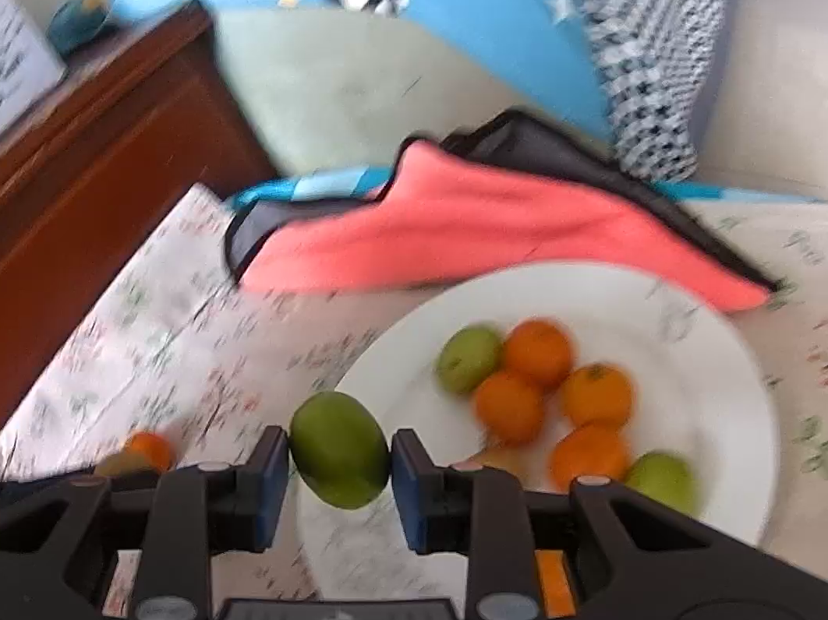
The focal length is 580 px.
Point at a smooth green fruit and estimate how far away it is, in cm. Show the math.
Location: (341, 449)
Opposite edges: (301, 476), (378, 424)
Size in pixels = √((378 - 301)² + (476 - 424)²) = 93 px
Real size ≈ 2.2 cm
Distance from the camera = focal length × real size / size in pixels = 580 × 2.2 / 93 = 13.7 cm
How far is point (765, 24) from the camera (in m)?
0.88
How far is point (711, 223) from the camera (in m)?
0.27
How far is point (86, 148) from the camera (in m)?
0.40
